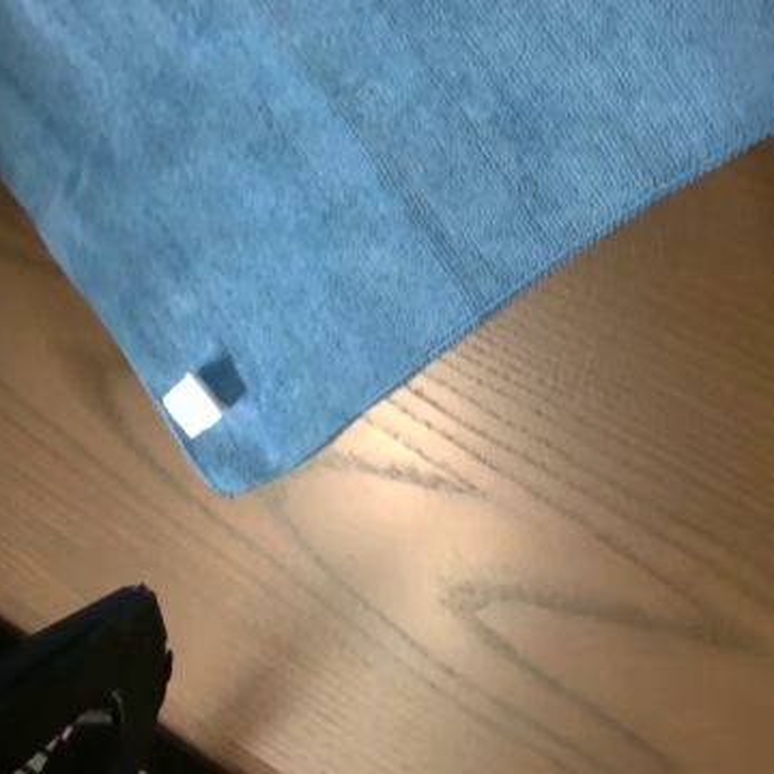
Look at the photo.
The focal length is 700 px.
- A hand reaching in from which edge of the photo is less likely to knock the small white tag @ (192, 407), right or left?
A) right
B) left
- A
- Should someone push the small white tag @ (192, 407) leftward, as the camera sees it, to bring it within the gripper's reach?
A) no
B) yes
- A
